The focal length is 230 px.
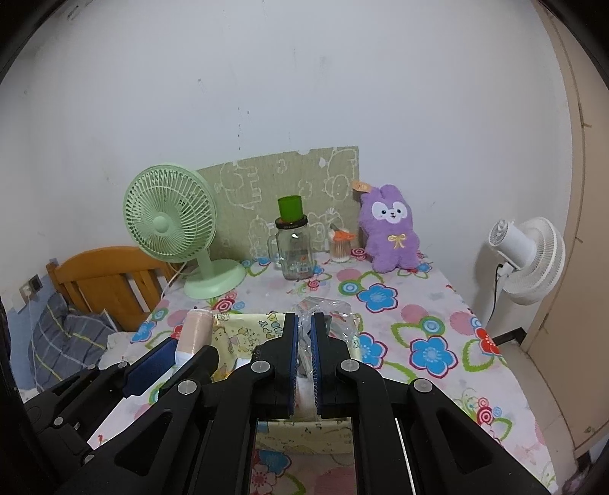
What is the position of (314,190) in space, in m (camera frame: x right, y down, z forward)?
(0.031, -0.185, 0.593)

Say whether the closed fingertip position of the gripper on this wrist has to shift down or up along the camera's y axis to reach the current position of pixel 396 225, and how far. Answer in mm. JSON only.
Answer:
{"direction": "up", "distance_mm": 118}

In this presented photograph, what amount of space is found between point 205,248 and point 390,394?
468mm

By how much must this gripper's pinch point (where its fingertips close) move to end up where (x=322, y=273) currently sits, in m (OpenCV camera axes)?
(0.045, -0.007, 0.430)

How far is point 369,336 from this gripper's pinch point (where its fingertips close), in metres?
0.273

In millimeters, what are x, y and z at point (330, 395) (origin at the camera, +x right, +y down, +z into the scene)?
(9, 44, 68)

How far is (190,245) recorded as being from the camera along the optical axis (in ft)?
1.424

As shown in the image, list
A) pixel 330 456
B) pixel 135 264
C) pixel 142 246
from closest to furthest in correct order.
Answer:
pixel 330 456 → pixel 142 246 → pixel 135 264

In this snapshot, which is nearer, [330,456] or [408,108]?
[330,456]

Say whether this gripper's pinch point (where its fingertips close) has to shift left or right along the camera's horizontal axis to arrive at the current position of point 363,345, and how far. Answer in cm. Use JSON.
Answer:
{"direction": "right", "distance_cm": 9.5}

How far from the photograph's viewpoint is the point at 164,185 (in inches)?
14.43

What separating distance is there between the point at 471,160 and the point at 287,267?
63.1 cm

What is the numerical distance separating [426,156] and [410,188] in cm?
10.5

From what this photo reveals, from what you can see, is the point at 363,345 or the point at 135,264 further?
the point at 135,264

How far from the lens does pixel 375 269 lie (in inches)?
20.83

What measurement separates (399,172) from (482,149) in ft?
1.037

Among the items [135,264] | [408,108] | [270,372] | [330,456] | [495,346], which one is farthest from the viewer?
[135,264]

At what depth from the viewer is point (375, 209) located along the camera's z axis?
53.2 cm

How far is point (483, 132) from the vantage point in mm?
477

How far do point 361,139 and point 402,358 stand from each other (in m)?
0.505

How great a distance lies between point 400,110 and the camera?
483mm

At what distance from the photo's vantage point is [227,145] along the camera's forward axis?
535 mm

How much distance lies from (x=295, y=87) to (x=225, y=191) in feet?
1.097

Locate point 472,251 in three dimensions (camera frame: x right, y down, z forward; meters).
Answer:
(0.592, -0.034, 0.663)

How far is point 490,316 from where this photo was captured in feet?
1.964

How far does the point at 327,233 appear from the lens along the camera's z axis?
25.50 inches

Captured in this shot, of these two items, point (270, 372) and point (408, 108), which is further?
point (408, 108)
